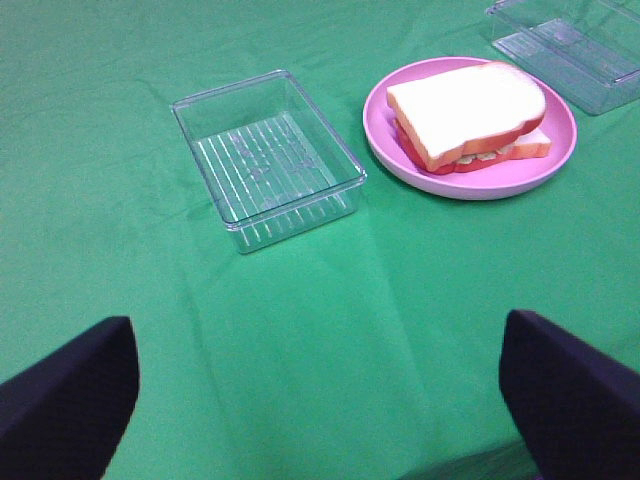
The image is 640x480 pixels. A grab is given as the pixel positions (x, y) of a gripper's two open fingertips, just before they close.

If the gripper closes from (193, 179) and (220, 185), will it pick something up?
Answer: No

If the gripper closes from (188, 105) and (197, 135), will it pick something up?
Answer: No

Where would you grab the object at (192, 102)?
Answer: [[302, 152], [340, 128]]

